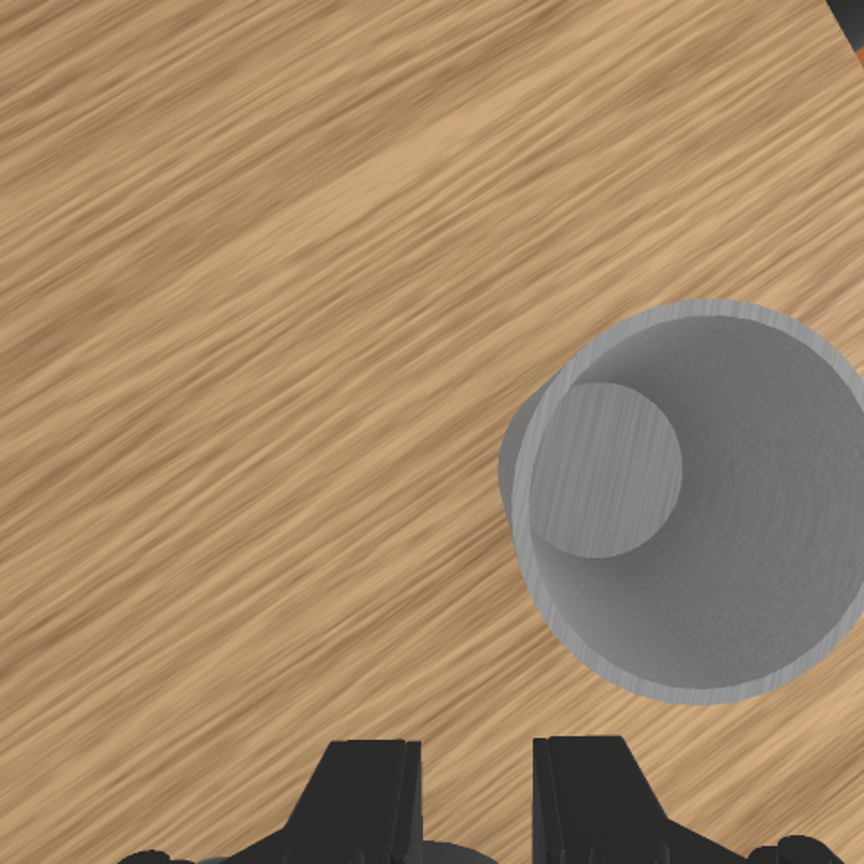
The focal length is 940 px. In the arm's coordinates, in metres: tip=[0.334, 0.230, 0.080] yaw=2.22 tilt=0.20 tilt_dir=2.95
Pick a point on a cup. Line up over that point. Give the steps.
Cup: pixel (701, 501)
Where the gripper would land: (400, 590)
Gap right in the image ≈ 0.074 m
Gap up in the image ≈ 0.022 m
Image right, in the arm's axes = (cos(yaw), sin(yaw)) = (cos(2.22), sin(2.22)) = (-0.605, 0.797)
Image up, in the arm's axes = (-sin(yaw), cos(yaw)) = (-0.797, -0.605)
Move = gap right · image right + gap up · image up = 0.074 · (-0.605, 0.797) + 0.022 · (-0.797, -0.605) = (-0.062, 0.046) m
Target = tip + move = (0.334, 0.230) + (-0.062, 0.046) = (0.272, 0.276) m
Distance to move = √((-0.062)² + 0.046²) = 0.077 m
Lined up already (within 0.02 m)? 0.077 ≥ 0.02, so no
